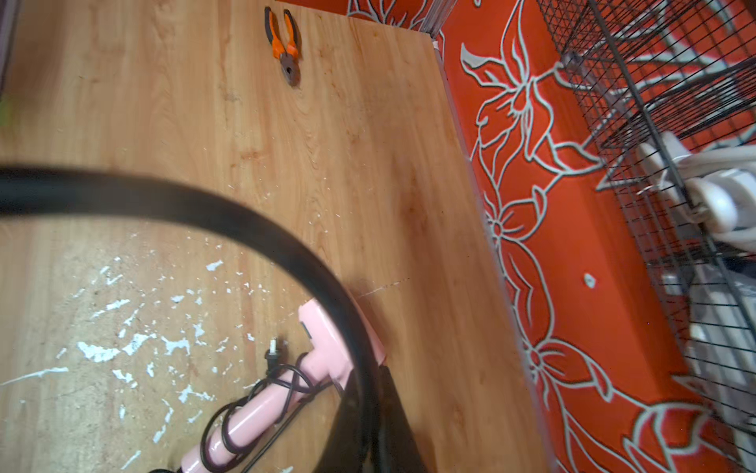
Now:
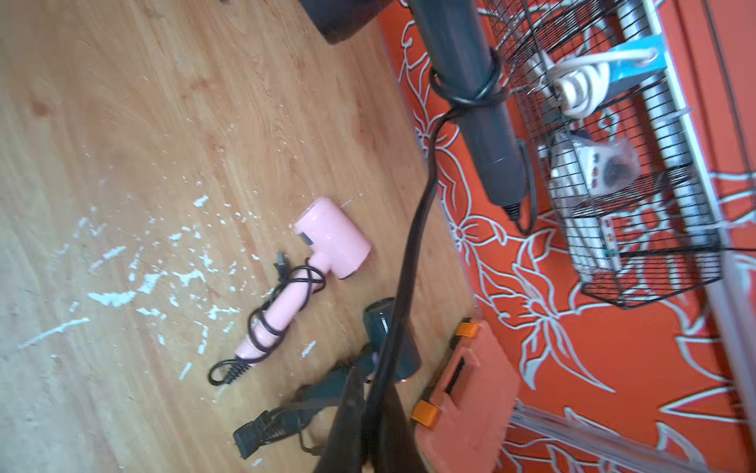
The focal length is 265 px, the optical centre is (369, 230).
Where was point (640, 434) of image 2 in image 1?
out of view
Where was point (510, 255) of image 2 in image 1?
[621, 422]
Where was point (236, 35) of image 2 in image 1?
[298, 114]
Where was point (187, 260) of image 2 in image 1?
[180, 326]
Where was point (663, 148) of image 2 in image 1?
out of view
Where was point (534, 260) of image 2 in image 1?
[668, 450]
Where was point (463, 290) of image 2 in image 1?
[535, 448]
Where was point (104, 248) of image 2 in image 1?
[111, 298]
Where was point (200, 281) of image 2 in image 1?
[184, 353]
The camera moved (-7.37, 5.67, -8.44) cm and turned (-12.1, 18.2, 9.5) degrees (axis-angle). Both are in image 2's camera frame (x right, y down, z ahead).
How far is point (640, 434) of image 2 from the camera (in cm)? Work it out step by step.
In image 1: out of view, so can't triangulate
Depth by eye ≈ 52.3 cm
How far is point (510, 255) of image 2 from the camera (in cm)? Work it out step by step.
In image 1: (621, 422)
Lens distortion: small, but non-square pixels can throw off triangulation
Depth by eye ≈ 59.8 cm
